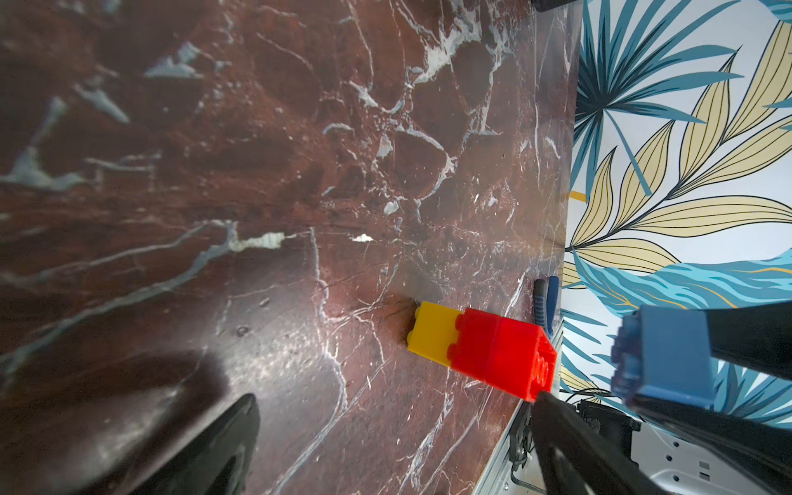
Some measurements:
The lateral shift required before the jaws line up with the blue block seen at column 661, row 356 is 10 centimeters to the right.
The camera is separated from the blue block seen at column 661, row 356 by 11 centimeters.
